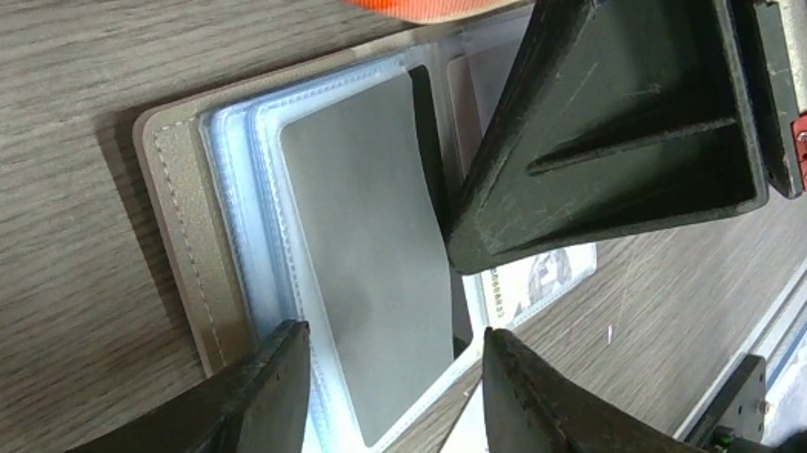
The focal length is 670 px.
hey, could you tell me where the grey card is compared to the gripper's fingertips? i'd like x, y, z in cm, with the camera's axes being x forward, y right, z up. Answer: (1.1, -0.6, 2.6)
